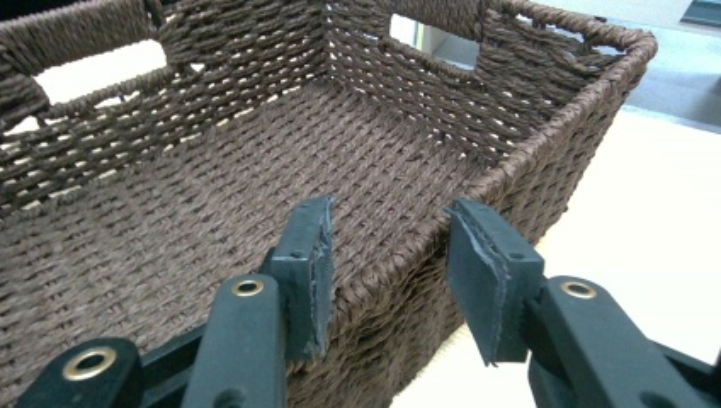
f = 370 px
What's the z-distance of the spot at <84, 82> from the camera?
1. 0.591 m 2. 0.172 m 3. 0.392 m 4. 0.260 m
3
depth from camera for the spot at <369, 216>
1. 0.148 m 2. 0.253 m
2
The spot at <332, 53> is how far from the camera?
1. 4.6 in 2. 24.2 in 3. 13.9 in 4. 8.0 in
3
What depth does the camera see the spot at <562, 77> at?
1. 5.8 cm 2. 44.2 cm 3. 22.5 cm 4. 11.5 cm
3
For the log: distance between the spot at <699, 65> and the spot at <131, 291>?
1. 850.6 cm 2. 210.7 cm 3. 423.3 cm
2
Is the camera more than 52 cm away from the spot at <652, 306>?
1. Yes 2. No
2
